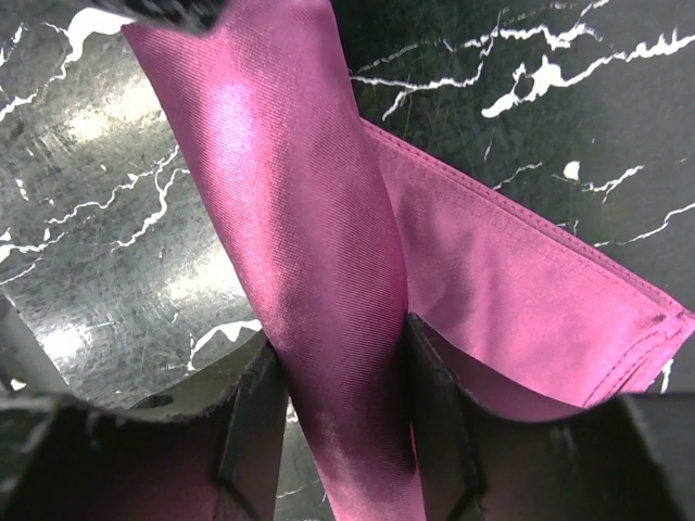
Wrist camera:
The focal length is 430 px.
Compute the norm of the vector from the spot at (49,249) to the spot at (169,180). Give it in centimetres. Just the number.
5.0
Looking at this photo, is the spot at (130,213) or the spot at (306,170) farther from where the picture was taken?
spot at (130,213)
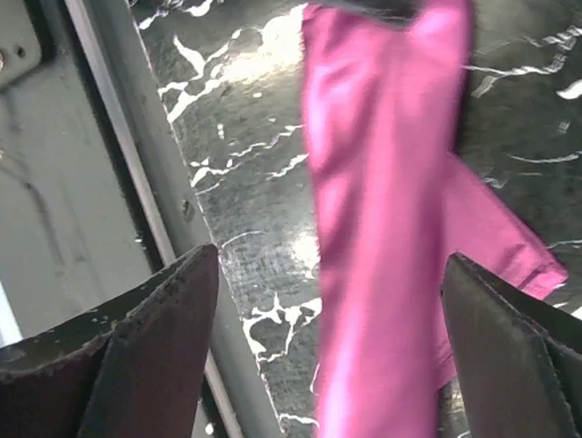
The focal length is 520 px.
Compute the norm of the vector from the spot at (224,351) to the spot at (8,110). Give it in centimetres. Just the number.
18.4
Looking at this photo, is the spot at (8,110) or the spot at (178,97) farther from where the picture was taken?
spot at (8,110)
